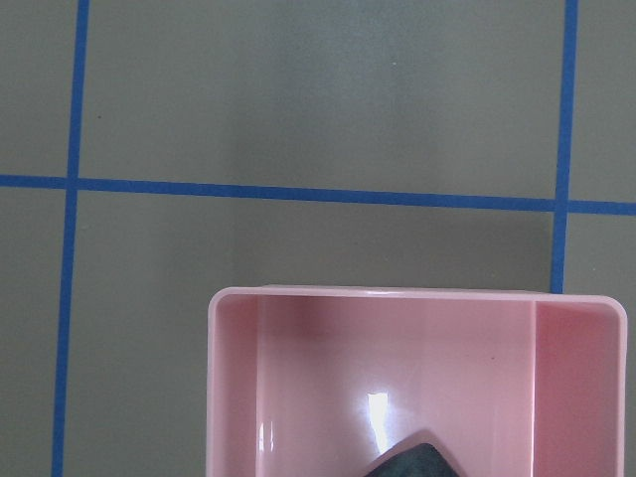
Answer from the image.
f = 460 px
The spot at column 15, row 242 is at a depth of 39.4 cm.
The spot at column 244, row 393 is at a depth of 34.1 cm.
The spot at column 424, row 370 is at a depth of 37.1 cm.
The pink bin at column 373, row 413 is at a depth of 37.4 cm.
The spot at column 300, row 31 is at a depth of 37.9 cm.
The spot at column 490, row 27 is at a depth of 37.0 cm.
